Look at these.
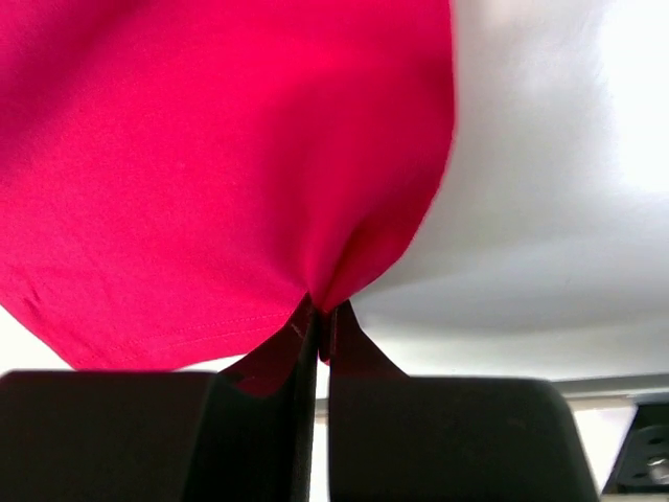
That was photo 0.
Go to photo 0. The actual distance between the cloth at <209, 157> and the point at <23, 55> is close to 4.8 centimetres.
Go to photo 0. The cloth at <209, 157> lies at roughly 11.3 centimetres from the camera.
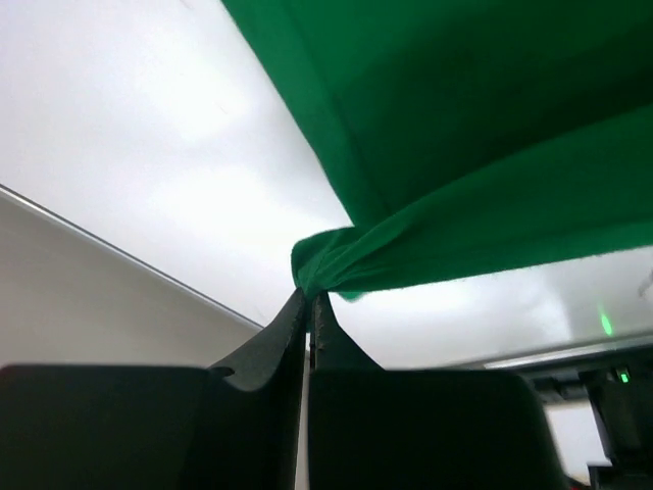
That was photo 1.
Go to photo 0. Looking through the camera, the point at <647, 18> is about 8.5 centimetres away.
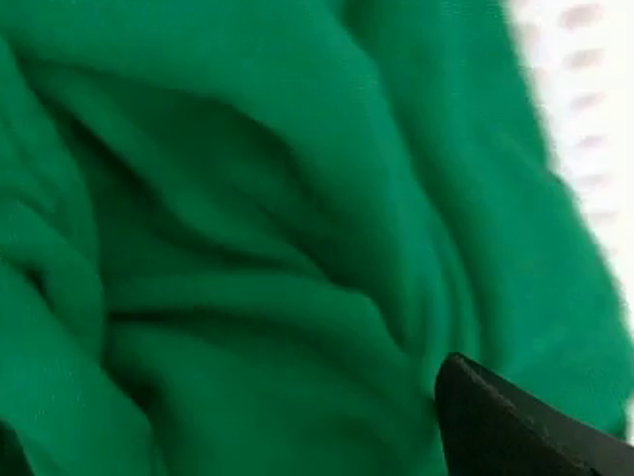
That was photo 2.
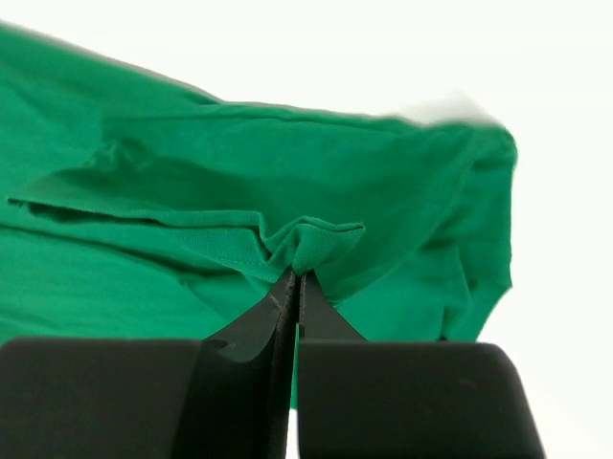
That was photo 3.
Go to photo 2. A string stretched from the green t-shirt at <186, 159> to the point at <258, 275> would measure 2.3 centimetres.
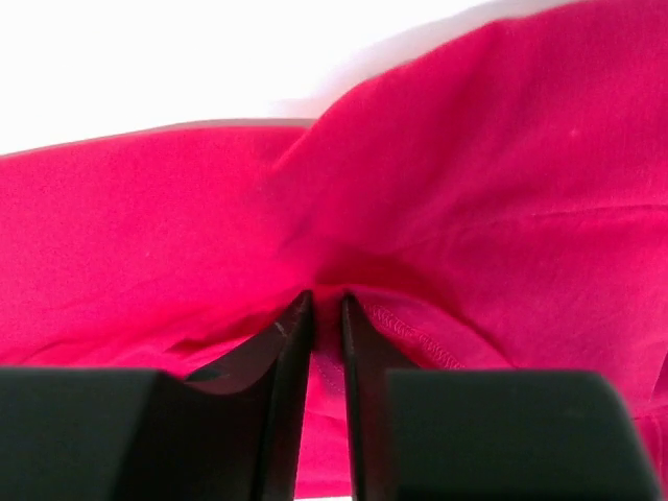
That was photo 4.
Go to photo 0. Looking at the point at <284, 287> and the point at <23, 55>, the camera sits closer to the point at <23, 55>.
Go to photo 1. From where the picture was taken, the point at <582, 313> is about 27.1 centimetres away.
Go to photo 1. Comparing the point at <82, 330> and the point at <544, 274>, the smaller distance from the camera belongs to the point at <544, 274>.
